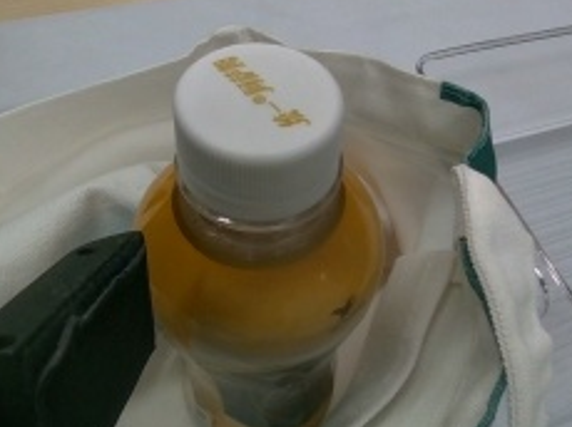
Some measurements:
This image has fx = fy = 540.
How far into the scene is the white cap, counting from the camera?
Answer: About 0.092 m.
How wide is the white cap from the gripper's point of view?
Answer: About 0.027 m.
